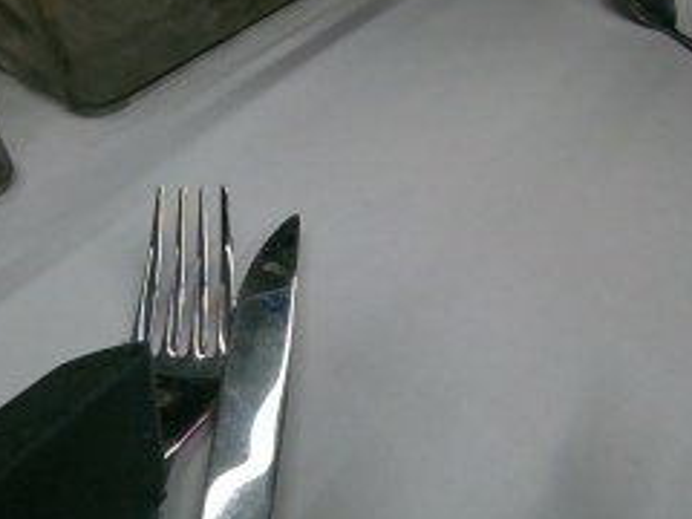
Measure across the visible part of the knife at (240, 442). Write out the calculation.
Actual span ≈ 1.3 cm
Edges: (214, 440), (277, 446)
Span in the image = √((277 − 214)² + (446 − 440)²) = 63 px
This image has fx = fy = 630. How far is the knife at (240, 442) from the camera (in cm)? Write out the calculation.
Depth = focal length × actual span / span in the image = 630 × 1.3 / 63 = 13.0 cm
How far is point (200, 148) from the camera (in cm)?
19.5
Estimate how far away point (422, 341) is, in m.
0.159
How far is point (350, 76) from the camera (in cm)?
22.9
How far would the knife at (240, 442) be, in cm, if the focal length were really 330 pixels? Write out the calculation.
Depth = focal length × actual span / span in the image = 330 × 1.3 / 63 = 6.8 cm
